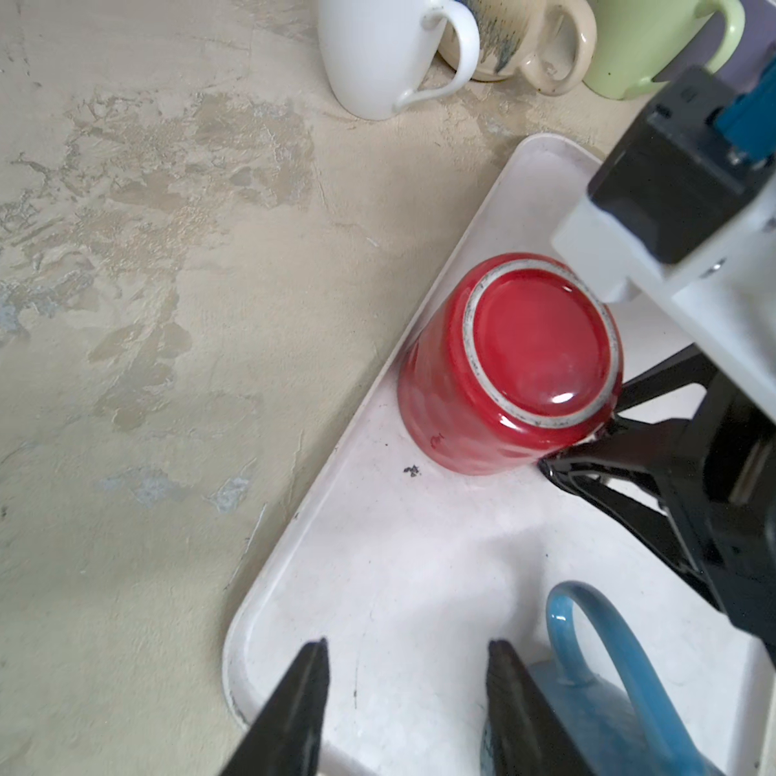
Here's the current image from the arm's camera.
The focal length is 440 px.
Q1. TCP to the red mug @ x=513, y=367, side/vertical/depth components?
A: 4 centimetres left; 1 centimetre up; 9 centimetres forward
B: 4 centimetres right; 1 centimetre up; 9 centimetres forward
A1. B

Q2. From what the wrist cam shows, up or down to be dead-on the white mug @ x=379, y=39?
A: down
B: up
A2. B

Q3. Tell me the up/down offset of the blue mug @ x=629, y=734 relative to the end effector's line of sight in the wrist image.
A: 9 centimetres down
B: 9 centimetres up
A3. A

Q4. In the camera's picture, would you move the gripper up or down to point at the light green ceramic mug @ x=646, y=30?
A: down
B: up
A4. B

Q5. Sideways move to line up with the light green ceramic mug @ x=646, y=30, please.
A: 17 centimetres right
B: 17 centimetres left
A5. A

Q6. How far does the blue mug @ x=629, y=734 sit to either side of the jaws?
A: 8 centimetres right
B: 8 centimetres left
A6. A

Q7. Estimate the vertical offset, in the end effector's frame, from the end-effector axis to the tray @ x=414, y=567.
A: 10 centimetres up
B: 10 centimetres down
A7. B

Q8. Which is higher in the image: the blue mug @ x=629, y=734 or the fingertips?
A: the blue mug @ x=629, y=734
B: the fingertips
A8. B

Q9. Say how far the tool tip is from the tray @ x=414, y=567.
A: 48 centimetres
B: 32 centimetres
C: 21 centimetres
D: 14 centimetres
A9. D

